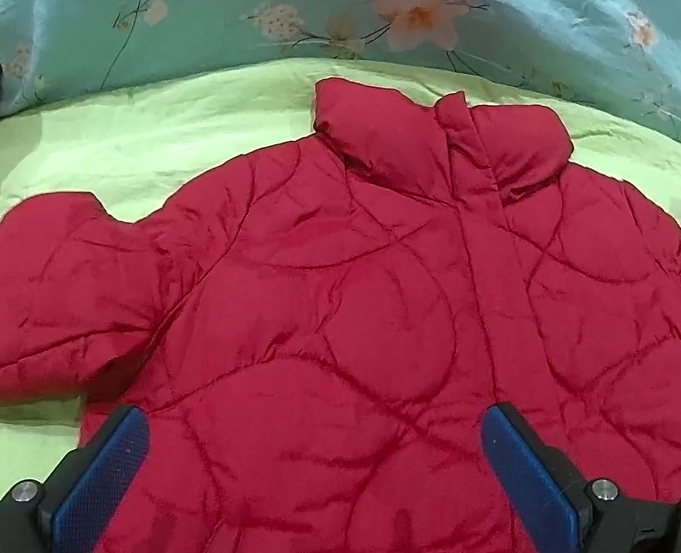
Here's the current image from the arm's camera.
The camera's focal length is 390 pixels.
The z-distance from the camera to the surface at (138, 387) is 18.8 centimeters.
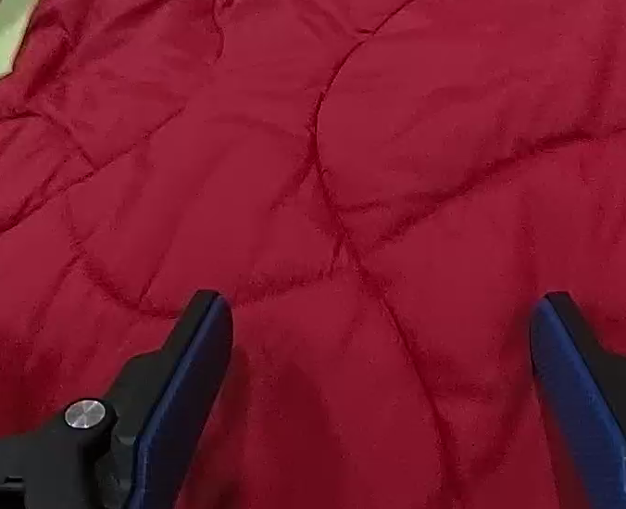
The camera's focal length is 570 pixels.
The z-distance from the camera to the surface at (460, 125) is 15.2 centimeters.
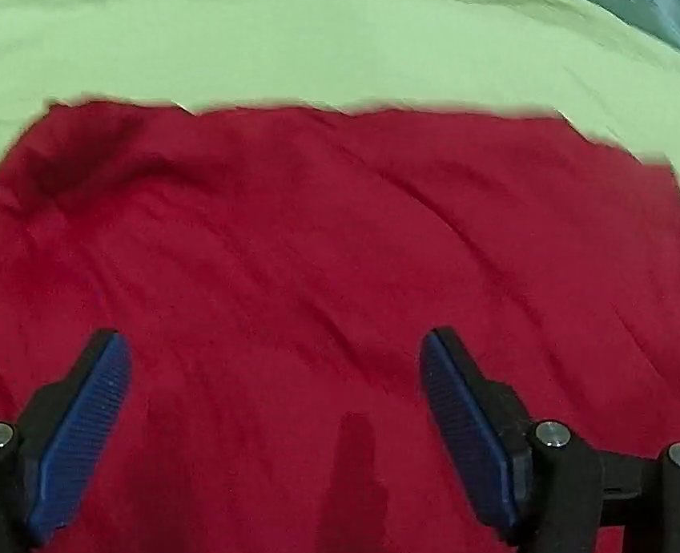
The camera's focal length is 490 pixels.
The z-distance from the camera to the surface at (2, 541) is 4.6 centimeters.
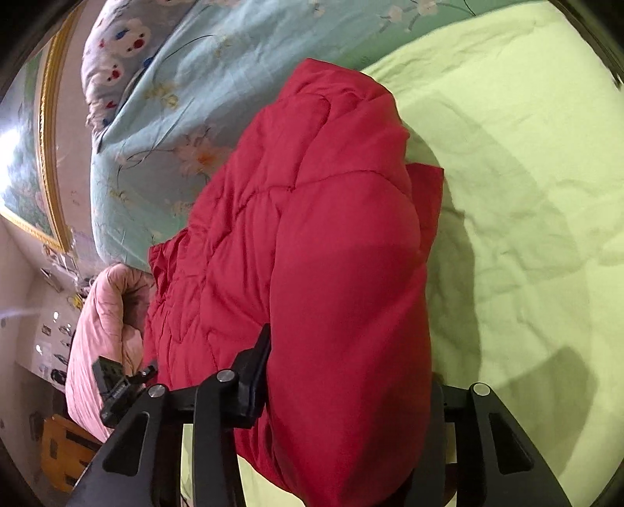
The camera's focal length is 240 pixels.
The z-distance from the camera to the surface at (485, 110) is 12.1 centimeters.
